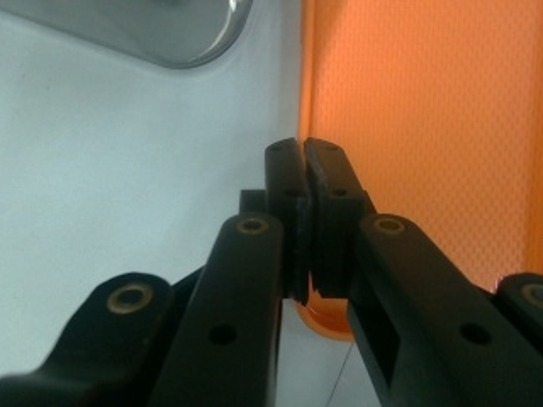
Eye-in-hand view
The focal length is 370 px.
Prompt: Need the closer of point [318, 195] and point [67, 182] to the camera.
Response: point [318, 195]

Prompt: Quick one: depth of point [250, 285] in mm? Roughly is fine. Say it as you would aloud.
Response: sixty-one millimetres

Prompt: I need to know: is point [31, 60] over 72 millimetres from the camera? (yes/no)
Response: yes

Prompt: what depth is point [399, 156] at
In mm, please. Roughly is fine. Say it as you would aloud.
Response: one hundred seven millimetres

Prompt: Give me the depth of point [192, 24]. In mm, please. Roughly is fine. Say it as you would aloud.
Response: one hundred ten millimetres

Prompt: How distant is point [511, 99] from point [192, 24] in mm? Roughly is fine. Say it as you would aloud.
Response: ninety-six millimetres

